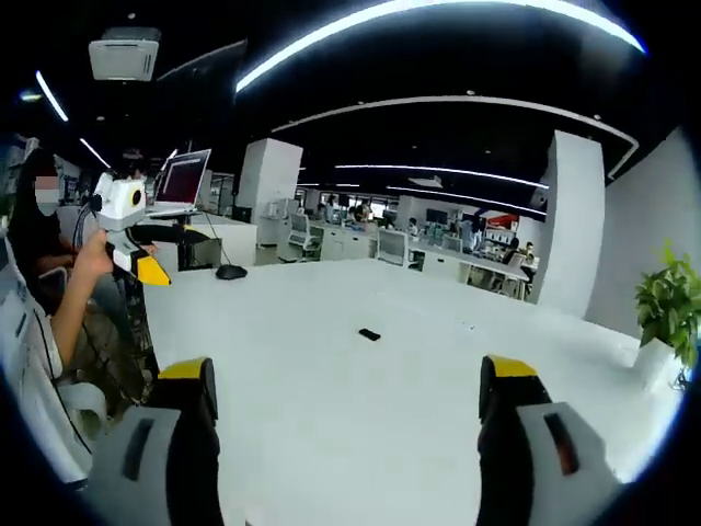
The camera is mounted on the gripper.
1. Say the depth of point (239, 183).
5.083 meters
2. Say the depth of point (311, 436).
0.189 meters
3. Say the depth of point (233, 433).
0.163 meters
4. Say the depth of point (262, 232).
4.818 meters
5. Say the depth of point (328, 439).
0.189 meters
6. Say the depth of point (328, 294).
0.663 meters
